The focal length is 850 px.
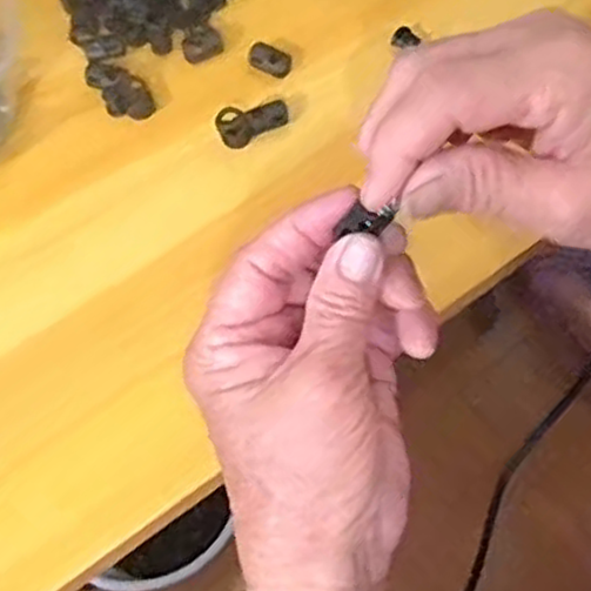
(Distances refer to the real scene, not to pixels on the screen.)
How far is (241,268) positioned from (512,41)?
110 millimetres

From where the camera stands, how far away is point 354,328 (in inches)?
10.43

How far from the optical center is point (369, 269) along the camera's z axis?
266 mm

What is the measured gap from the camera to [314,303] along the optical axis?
26.8 centimetres

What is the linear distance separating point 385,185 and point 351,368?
0.190 feet

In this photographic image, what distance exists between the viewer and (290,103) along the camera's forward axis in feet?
1.342

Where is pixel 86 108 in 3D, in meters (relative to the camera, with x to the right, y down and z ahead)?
(-0.100, -0.090, 0.409)

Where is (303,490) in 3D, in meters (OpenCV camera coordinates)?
(0.003, 0.056, 0.252)

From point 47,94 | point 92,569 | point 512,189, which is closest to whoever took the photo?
point 512,189

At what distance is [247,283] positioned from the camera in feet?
0.904

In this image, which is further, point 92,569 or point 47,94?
point 47,94

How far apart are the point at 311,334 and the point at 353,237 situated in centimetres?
3.3

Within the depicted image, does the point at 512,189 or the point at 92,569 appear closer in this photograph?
the point at 512,189

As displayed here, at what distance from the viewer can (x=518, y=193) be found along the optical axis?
23.9cm

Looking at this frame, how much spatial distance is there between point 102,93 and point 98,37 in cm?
3.7

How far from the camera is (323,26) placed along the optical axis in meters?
0.428

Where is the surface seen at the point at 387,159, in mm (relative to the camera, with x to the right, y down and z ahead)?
(26, -39, 238)

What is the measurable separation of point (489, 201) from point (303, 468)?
0.307 ft

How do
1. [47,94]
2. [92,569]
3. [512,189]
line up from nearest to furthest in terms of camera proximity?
1. [512,189]
2. [92,569]
3. [47,94]

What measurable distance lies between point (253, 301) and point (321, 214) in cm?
3.5

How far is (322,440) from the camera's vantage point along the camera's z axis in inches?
9.82

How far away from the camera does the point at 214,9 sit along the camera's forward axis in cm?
43.5
